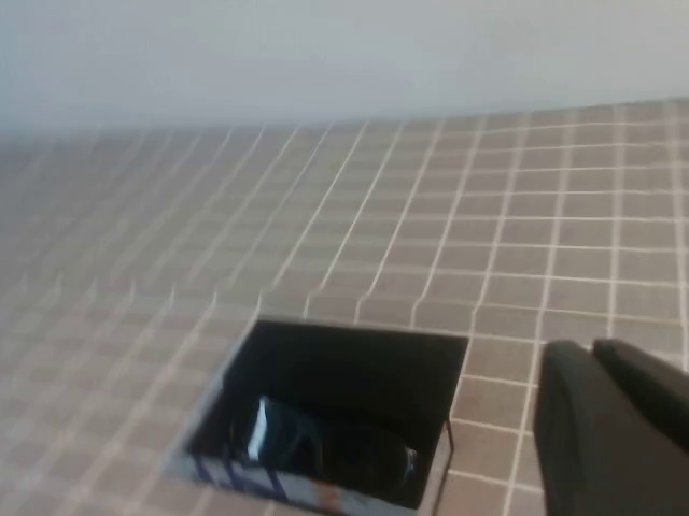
is the camera less than 8 inches away from the case at pixel (335, 413)
=> no
How far is pixel (211, 384) from where the picture was taken (inches)? Leave out the unit.
=> 21.0
